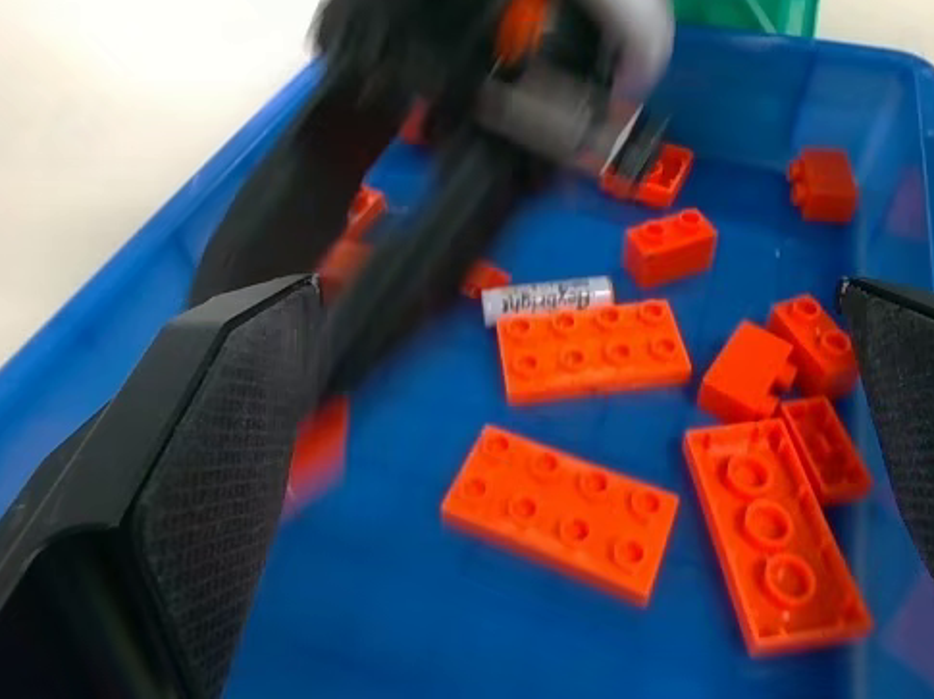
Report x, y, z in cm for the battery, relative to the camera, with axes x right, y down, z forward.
(2.1, 1.5, 25.3)
